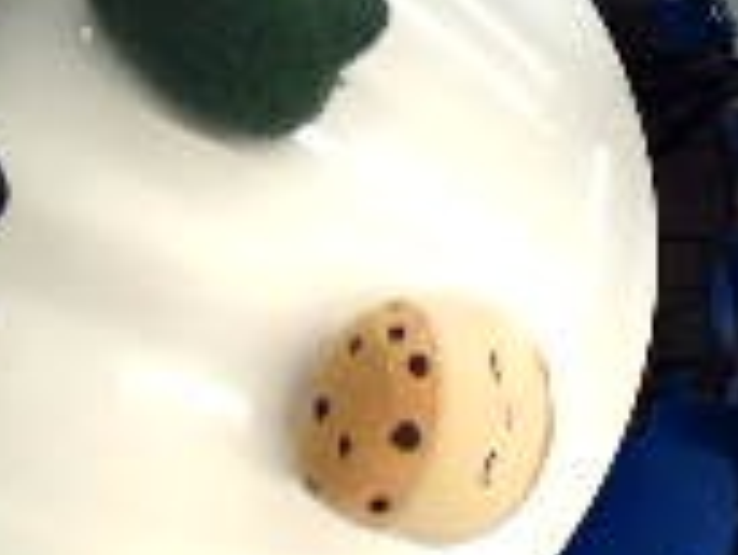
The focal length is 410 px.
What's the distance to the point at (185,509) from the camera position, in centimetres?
15.3

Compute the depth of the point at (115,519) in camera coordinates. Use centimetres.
13.3

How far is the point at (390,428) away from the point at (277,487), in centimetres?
8.3

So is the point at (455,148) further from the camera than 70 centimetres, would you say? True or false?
false

